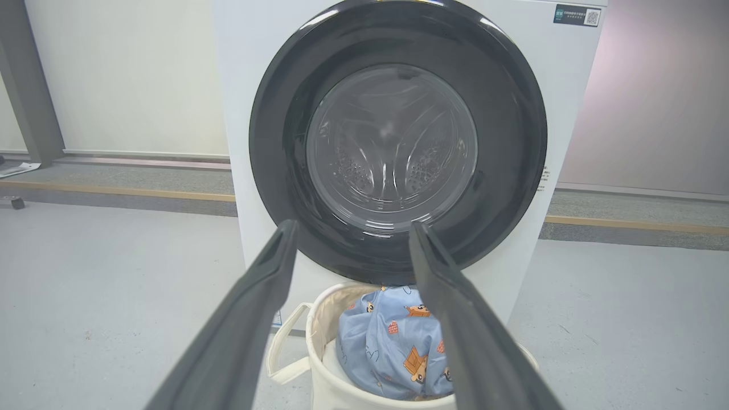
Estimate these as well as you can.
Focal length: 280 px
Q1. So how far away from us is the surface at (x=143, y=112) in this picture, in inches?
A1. 57 inches or so.

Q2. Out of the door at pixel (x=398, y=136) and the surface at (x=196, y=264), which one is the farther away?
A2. That's the surface at (x=196, y=264).

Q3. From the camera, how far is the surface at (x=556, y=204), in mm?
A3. That's 1310 millimetres.

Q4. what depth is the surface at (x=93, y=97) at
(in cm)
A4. It's 142 centimetres away.

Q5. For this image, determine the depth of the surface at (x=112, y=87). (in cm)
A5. Roughly 140 centimetres.

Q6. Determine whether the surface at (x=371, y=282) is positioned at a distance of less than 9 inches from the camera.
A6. nope

